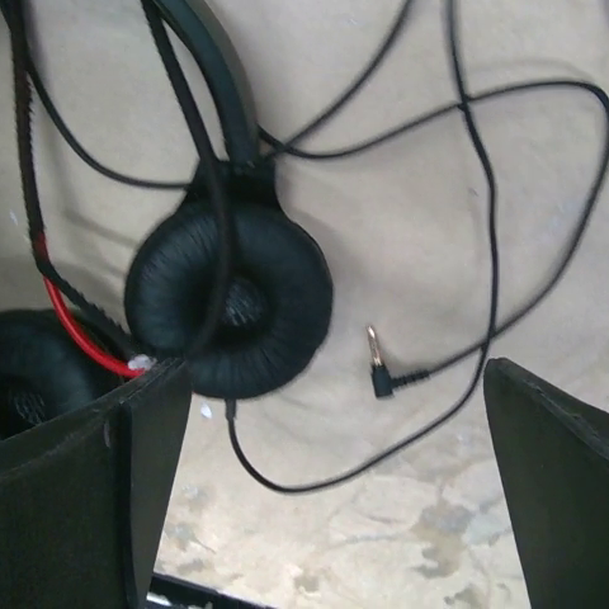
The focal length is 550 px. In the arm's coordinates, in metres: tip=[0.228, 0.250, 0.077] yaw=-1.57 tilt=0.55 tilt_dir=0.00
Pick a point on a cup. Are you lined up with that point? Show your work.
Cup: at (230, 298)
Spot straight below the gripper: (337, 319)
Error right in the image ≈ -0.035 m
Error up in the image ≈ 0.010 m
Image right, in the arm's axes = (cos(yaw), sin(yaw)) = (cos(-1.57), sin(-1.57)) = (0.001, -1.000)
Image up, in the arm's axes = (-sin(yaw), cos(yaw)) = (1.000, 0.001)
Move = error right × image right + error up × image up = -0.035 × (0.001, -1.000) + 0.010 × (1.000, 0.001) = (0.010, 0.035) m
Goal = tip + move = (0.228, 0.250) + (0.010, 0.035) = (0.238, 0.285) m
Distance to move = √(0.010² + 0.035²) = 0.036 m
Lined up (within 0.02 m)? 0.036 ≥ 0.02, so no
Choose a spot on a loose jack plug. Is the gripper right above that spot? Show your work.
Loose jack plug: at (377, 362)
Spot straight below the gripper: (337, 319)
Error right in the image ≈ 0.015 m
Error up in the image ≈ -0.028 m
Image right, in the arm's axes = (cos(yaw), sin(yaw)) = (cos(-1.57), sin(-1.57)) = (0.001, -1.000)
Image up, in the arm's axes = (-sin(yaw), cos(yaw)) = (1.000, 0.001)
Move = error right × image right + error up × image up = 0.015 × (0.001, -1.000) + (-0.028) × (1.000, 0.001) = (-0.028, -0.015) m
Goal = tip + move = (0.228, 0.250) + (-0.028, -0.015) = (0.200, 0.235) m
Distance to move = √((-0.028)² + (-0.015)²) = 0.032 m
Lined up (within 0.02 m)? 0.032 ≥ 0.02, so no
